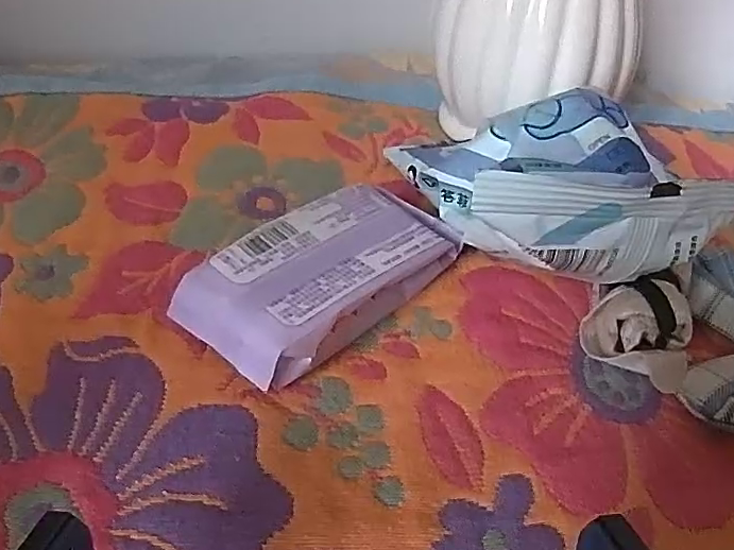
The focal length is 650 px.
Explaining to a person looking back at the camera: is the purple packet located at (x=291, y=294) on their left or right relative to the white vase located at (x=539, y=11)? right
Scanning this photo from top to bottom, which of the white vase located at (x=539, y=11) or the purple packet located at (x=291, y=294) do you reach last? the purple packet
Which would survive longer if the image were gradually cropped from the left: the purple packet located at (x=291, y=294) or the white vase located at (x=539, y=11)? the white vase
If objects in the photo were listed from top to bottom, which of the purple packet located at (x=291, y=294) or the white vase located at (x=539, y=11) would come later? the purple packet
